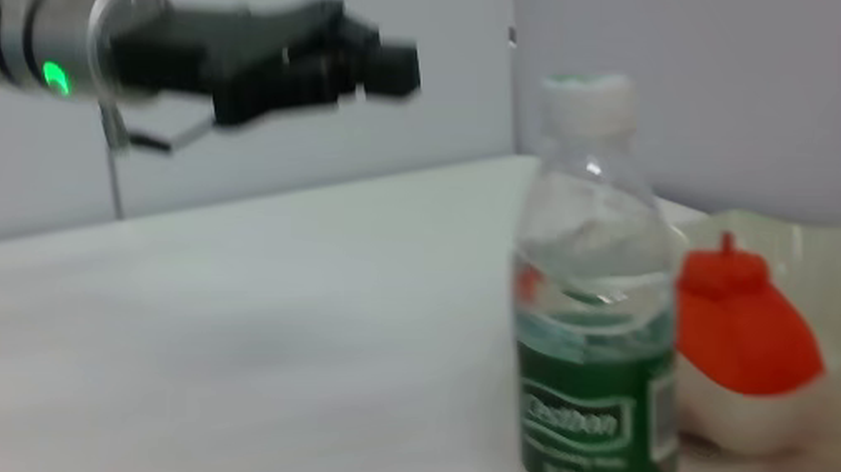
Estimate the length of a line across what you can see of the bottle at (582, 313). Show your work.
Real size ≈ 5.6 cm
Edge pixels: (513, 313), (675, 314)
Size in pixels = √((675 - 513)² + (314 - 313)²) = 162 px
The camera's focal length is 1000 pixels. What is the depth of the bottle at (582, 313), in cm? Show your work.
Depth = focal length · real size / size in pixels = 1000 · 5.6 / 162 = 34.6 cm
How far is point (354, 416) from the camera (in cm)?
49.9
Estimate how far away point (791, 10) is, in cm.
69.0
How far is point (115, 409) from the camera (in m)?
0.525
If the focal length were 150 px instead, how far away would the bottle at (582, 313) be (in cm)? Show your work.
Depth = focal length · real size / size in pixels = 150 · 5.6 / 162 = 5.2 cm
